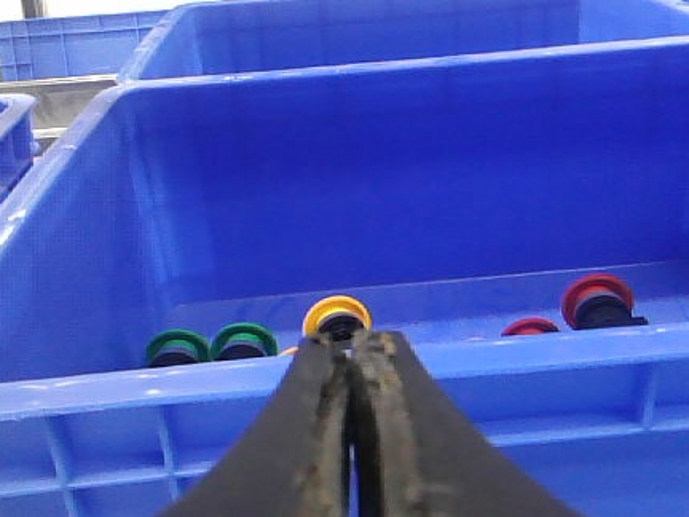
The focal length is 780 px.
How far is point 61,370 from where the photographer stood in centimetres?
33.2

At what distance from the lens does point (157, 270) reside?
1.697 feet

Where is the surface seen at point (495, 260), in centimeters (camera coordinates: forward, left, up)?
(54.7, -10.5, -0.2)

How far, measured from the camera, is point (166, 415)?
0.211m

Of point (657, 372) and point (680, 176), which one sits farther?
point (680, 176)

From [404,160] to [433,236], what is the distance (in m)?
0.061

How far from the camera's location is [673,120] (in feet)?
1.658

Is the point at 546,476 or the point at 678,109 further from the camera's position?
the point at 678,109

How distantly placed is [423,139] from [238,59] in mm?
358

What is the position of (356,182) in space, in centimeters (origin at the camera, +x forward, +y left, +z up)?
(51.3, -0.8, 5.0)

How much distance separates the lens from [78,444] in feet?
0.705

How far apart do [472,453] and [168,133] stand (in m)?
0.437

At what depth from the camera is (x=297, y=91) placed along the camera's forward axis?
482 mm

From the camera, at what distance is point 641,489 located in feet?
0.781

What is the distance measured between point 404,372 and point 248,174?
1.359 ft

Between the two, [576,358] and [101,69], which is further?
[101,69]

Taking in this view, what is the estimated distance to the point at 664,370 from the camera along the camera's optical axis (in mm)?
215
